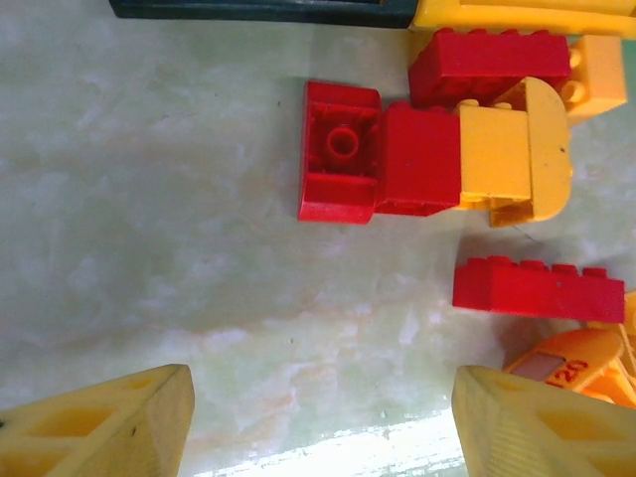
If the arms must not cross, with one working from the image's left and the other from its right, which object goes to the left arm, the upturned red brick at [341, 151] or the long red brick at [538, 288]? Answer: The upturned red brick.
If the upturned red brick at [341, 151] were nudged slightly to the right from the camera's view, would the upturned red brick at [341, 151] and the long red brick at [538, 288] end up closer together or further apart? Answer: Closer together.
In standard image coordinates, where y grows downward, which of the upturned red brick at [341, 151] or the long red brick at [538, 288] has the larger y value? Answer: The long red brick.
